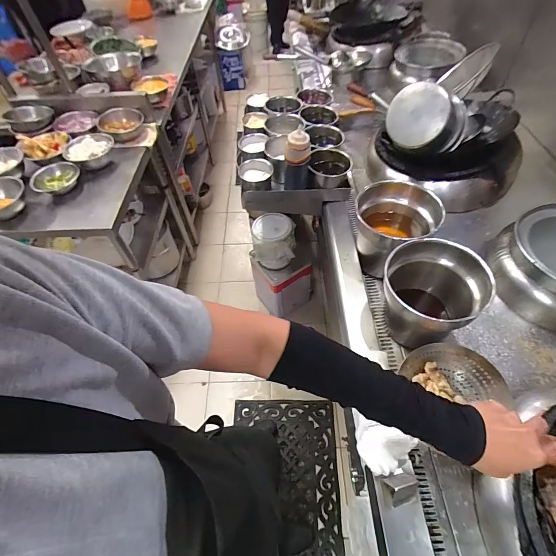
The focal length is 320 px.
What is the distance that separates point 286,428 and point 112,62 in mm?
1948

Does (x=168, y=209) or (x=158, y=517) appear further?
(x=168, y=209)

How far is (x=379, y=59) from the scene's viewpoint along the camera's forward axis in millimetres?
1690

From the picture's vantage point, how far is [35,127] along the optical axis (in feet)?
4.08

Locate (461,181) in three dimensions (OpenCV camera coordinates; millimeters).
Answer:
(617, -325, 1076)

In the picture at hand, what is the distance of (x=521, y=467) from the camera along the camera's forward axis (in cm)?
38.7

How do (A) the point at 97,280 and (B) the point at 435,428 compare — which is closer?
(A) the point at 97,280

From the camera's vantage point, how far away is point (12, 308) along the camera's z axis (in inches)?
7.56

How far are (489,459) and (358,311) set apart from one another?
0.56 metres

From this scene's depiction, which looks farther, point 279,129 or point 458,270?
point 279,129

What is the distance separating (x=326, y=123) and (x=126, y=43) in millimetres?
1264

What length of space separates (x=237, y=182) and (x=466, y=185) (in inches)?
72.48

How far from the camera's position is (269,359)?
14.89 inches

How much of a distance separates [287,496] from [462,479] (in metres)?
0.81

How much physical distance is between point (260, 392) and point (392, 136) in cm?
120.8

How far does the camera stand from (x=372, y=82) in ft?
5.74

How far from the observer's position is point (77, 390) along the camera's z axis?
21.9cm

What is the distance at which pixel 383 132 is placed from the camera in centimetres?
123.2

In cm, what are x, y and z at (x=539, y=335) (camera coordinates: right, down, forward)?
(71.1, 15.6, 87.0)

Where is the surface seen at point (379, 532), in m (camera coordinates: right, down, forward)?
(0.191, 0.478, 0.601)

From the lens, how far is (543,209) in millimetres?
920

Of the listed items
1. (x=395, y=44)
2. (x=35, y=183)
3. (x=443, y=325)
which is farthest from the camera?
(x=395, y=44)

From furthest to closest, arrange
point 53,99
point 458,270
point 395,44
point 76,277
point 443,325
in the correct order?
point 395,44
point 53,99
point 458,270
point 443,325
point 76,277
